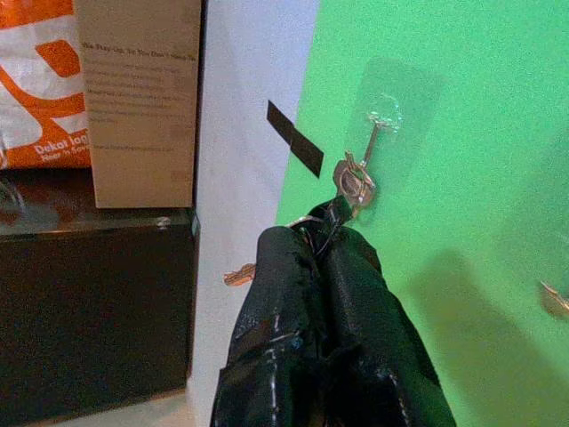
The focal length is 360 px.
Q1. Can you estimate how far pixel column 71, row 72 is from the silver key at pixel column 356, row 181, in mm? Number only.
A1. 585

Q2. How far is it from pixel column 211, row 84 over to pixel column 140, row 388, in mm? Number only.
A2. 678

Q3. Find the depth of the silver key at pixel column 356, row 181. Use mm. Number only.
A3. 178

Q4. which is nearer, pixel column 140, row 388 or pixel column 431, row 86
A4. pixel column 431, row 86

